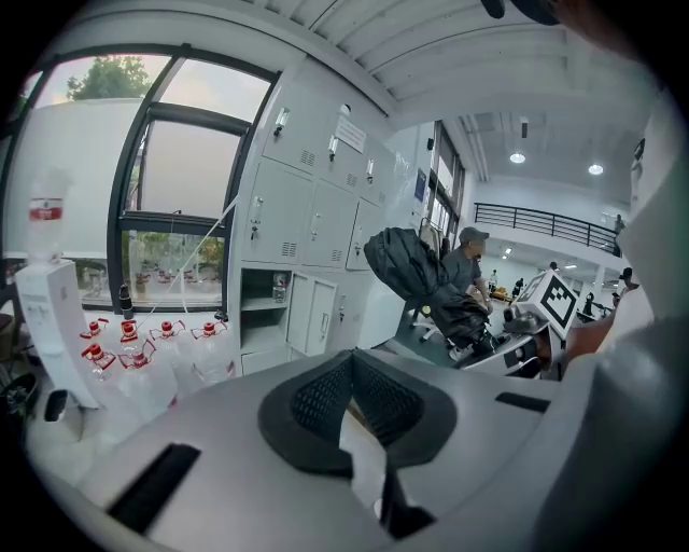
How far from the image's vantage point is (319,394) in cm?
6.8

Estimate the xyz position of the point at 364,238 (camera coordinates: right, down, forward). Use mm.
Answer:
(120, -240, 1097)

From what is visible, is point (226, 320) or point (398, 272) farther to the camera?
point (226, 320)

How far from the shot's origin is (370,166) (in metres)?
0.969

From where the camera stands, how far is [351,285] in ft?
3.708

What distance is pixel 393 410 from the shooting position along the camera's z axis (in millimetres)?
64

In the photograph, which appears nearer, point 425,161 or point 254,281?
point 254,281

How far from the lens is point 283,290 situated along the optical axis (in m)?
0.888

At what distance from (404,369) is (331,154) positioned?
0.993 m

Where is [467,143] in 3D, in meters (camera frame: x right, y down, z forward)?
(3.733, -4.013, 3.513)

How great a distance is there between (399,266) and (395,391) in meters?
0.174

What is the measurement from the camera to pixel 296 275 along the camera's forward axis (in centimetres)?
81.1

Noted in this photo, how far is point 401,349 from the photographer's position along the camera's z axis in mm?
1487

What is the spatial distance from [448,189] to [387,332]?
4615 mm

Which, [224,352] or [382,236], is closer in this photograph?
[382,236]

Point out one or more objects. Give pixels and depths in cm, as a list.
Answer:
- person [469,253]: 137.9 cm
- umbrella [415,270]: 21.5 cm

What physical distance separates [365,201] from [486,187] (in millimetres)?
7179

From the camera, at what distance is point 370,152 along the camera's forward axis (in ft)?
3.081
